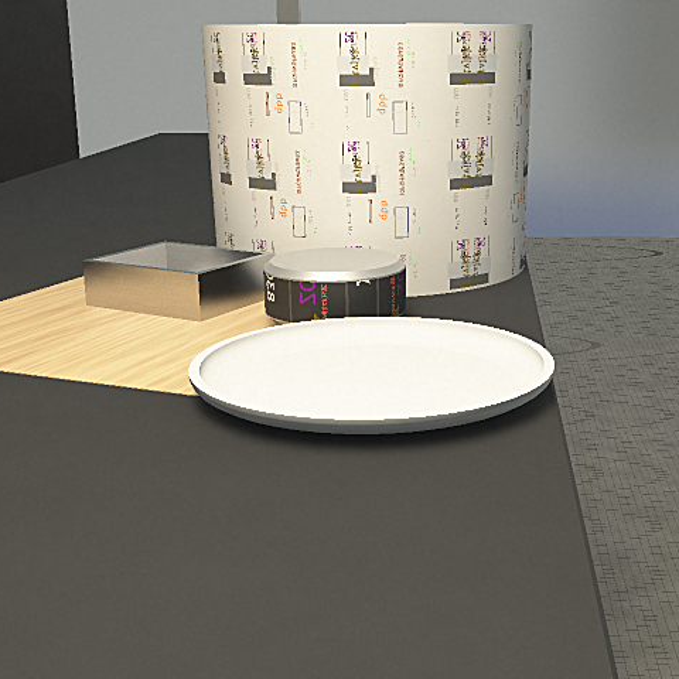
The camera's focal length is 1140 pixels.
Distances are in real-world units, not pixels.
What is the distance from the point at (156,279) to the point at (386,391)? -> About 21.9 cm
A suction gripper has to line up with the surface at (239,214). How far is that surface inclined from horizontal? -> About 89°
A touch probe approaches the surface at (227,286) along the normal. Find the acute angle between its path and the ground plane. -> About 0°
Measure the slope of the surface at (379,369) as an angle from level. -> About 0°
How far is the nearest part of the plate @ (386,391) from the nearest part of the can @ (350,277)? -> About 2.2 cm
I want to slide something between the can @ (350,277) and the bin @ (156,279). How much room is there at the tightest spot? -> About 2.1 cm
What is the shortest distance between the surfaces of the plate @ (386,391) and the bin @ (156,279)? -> About 8.7 cm
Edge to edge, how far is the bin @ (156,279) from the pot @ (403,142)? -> About 0.8 cm
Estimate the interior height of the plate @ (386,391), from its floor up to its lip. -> About 1.1 cm
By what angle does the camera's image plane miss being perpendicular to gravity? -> About 75°
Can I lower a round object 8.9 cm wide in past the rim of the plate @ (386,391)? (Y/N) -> Y
